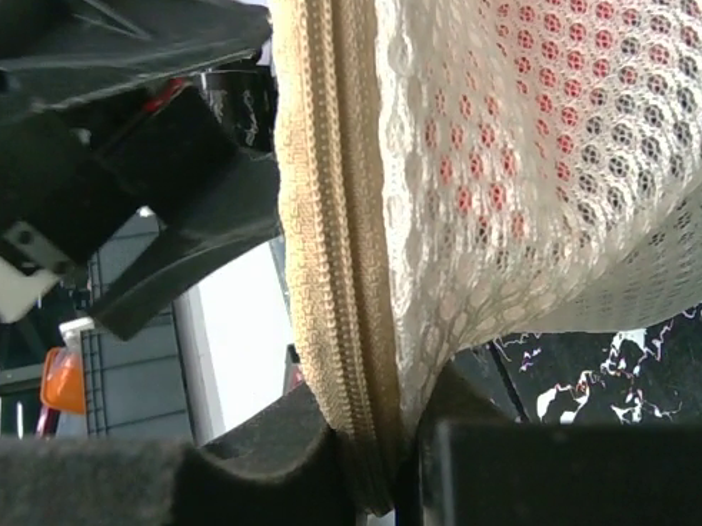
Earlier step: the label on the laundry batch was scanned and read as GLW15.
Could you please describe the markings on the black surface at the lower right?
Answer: Irregular white streaks and blotches
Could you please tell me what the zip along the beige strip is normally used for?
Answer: Opening and closing the fabric item
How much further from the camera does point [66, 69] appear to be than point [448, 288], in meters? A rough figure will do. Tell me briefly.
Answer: 0.11 m, approximately.
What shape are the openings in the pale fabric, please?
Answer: The openings are small and roundish, like a honeycomb.
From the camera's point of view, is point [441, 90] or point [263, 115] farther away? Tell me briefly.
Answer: Probably point [263, 115].
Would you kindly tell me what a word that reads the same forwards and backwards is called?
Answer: A palindrome
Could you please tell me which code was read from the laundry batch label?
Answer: The laundry batch label was read as GLW15.
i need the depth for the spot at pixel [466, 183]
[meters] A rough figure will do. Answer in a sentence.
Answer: I'd say 0.09 m.
